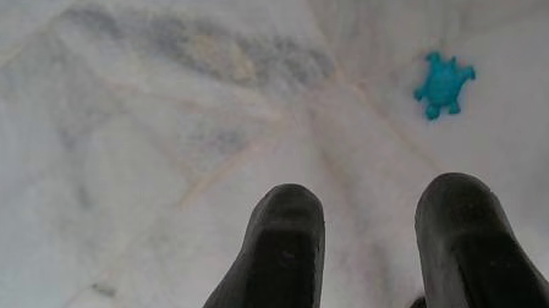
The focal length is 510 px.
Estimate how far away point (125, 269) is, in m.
0.656
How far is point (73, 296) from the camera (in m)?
0.652
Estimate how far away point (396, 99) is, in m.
0.684
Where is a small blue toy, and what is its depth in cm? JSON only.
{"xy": [443, 82], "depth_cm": 67.8}
